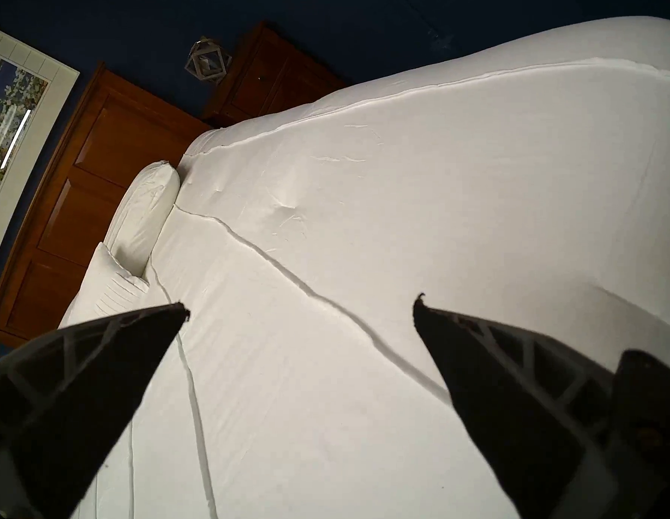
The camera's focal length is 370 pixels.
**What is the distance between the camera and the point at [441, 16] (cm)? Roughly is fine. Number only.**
112

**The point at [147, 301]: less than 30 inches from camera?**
nope

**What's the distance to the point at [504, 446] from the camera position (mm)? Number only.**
75

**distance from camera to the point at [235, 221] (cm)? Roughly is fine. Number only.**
65

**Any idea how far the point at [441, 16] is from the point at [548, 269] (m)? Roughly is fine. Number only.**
1.27

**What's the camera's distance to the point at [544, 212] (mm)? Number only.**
208

